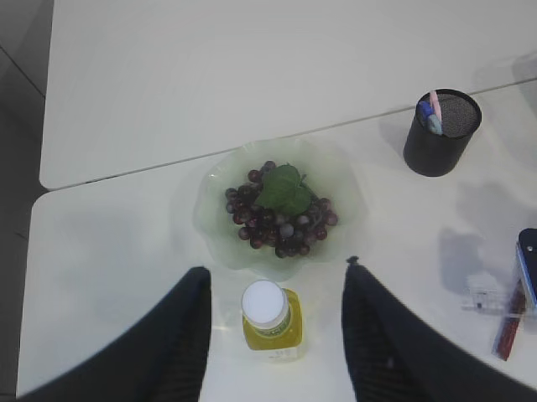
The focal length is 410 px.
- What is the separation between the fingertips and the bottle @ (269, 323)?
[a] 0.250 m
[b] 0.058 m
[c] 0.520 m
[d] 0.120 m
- [a] 0.250 m
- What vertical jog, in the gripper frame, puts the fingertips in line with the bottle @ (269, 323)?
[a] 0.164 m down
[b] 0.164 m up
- [a] 0.164 m down
